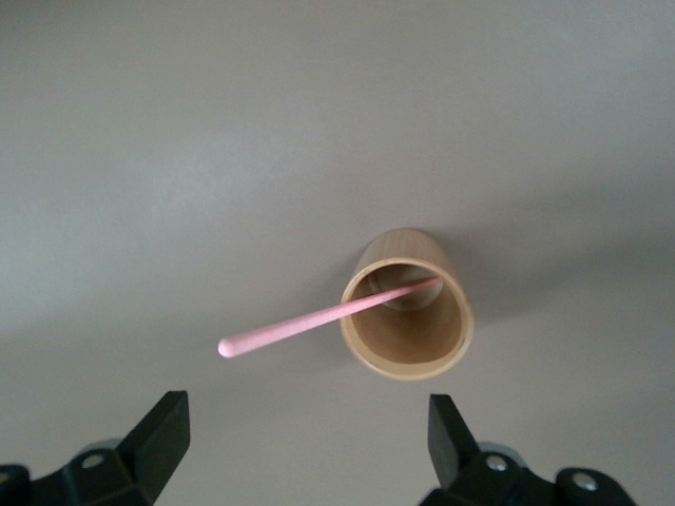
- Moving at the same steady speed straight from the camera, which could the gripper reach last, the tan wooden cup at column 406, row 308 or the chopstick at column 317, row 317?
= the tan wooden cup
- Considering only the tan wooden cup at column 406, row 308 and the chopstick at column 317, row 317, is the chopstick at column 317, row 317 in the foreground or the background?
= the foreground
